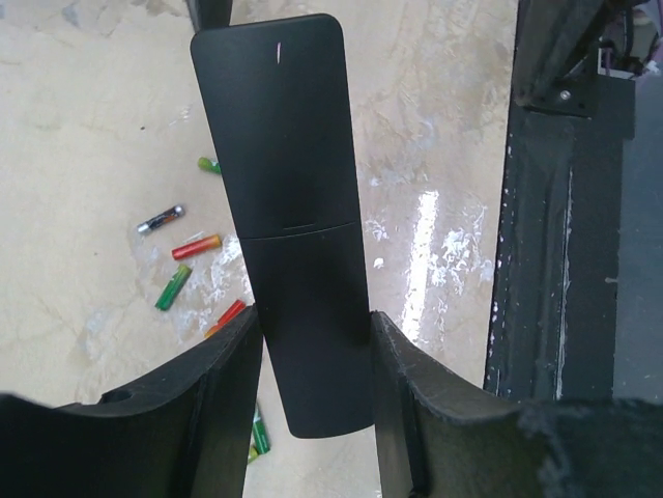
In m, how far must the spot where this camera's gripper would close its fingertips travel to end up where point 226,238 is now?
0.24

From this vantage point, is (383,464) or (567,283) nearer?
(383,464)

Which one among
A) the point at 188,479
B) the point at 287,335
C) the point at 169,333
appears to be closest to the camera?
the point at 188,479

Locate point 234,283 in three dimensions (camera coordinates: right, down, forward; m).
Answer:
(-0.092, 0.028, 0.359)

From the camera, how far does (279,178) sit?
0.367 ft

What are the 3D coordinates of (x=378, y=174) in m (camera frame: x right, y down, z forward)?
(0.039, -0.074, 0.384)

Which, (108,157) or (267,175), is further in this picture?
(108,157)

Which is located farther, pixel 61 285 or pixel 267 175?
pixel 61 285

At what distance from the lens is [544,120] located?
0.40m

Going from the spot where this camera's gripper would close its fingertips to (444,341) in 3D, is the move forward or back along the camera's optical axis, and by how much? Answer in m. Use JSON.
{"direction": "forward", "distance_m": 0.209}

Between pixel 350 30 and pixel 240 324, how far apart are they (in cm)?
38.4

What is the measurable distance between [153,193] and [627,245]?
44.4 centimetres

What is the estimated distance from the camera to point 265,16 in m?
0.41

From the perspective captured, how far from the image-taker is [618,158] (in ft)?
1.28

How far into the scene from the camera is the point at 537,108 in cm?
39.7

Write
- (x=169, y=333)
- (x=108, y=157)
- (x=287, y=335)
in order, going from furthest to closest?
1. (x=108, y=157)
2. (x=169, y=333)
3. (x=287, y=335)

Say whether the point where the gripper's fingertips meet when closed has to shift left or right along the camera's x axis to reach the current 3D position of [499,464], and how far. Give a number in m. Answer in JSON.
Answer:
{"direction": "right", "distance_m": 0.025}

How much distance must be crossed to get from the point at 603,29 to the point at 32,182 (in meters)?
0.55

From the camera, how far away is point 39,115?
380 mm

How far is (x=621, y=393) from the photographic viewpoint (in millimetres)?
348

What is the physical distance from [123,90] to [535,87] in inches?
15.72

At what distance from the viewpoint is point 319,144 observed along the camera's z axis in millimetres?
109

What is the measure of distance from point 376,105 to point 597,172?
0.734ft

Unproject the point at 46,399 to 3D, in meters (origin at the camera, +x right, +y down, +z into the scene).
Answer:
(-0.244, 0.123, 0.334)

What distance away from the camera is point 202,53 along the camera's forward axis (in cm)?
9.6

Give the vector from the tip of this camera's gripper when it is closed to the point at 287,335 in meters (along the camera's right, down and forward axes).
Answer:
(-0.009, 0.004, -0.011)

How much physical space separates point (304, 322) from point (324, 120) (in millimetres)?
65
